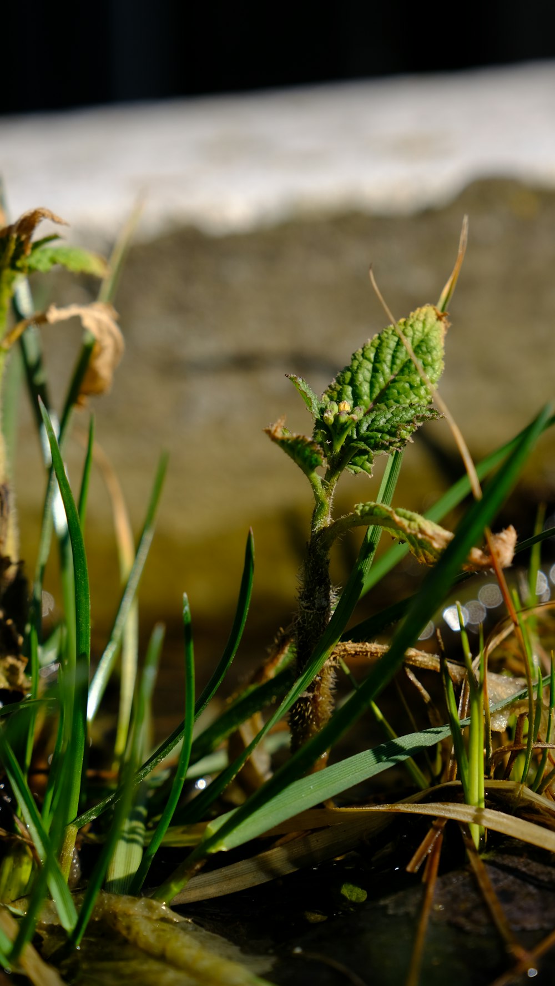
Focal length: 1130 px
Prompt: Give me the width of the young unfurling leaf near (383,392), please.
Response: 0.014 m.

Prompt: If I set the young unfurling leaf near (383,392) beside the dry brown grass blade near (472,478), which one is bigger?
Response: The dry brown grass blade.

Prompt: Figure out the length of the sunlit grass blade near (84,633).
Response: 0.061 m.

